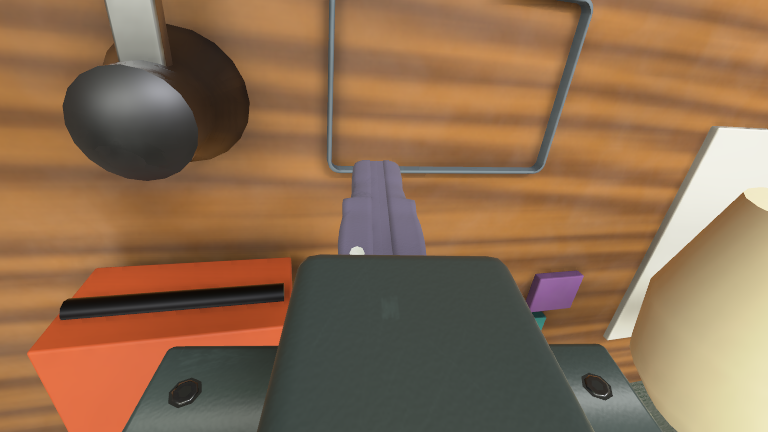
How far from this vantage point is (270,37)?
0.232 metres

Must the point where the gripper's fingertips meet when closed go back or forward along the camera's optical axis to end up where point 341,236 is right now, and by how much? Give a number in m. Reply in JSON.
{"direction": "back", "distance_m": 0.059}

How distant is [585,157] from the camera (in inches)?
13.37

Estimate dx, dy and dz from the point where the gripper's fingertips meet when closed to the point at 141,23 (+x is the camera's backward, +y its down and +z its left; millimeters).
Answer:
(-3, -76, 115)

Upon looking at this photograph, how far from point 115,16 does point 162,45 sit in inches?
0.83

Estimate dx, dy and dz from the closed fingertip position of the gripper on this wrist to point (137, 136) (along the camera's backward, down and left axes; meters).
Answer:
(0.012, -0.017, 0.107)

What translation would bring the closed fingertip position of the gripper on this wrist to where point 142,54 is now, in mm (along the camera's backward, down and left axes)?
(-9, -63, 119)

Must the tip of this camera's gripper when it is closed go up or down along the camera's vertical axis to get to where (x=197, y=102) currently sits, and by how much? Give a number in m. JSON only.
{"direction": "up", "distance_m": 0.041}

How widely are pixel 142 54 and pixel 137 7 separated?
0.069 feet

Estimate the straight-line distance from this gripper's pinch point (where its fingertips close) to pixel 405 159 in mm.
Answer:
133

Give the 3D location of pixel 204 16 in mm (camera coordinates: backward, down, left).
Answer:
(-218, -126, 113)

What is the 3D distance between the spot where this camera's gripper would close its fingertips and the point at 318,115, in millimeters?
120

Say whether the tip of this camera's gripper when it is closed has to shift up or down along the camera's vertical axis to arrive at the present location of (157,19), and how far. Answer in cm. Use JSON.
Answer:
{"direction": "up", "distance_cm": 7.8}

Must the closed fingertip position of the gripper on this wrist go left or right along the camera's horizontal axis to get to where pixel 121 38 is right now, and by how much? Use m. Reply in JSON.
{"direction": "left", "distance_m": 0.126}

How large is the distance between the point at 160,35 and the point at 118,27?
0.018 m

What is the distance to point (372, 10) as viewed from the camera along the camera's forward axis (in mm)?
238

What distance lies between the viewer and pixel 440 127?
290 mm

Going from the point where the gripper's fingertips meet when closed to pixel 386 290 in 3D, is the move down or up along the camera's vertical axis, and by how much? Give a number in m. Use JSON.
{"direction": "down", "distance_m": 0.029}

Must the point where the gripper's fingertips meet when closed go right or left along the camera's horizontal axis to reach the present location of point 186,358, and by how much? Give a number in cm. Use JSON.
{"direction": "left", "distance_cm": 3.0}

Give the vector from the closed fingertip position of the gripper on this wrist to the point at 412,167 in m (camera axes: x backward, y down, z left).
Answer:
(-0.130, -0.023, -0.028)
